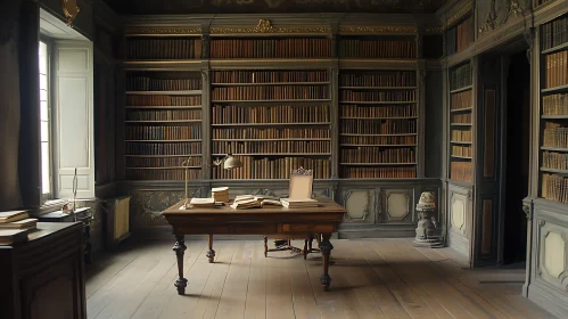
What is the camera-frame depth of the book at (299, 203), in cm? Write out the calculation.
Edges: (281, 203), (318, 203)
Actual size parallel to the image plane ~ 35.6 cm
Size in pixels = 318 - 281 = 37 px
Focal length ~ 460 px
Depth = focal length * actual size / size in pixels = 460 * 35.6 / 37 = 442.6 cm
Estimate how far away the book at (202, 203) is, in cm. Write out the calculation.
Edges: (189, 202), (214, 202)
Actual size parallel to the image plane ~ 24.5 cm
Size in pixels = 214 - 189 = 25 px
Depth = focal length * actual size / size in pixels = 460 * 24.5 / 25 = 450.8 cm
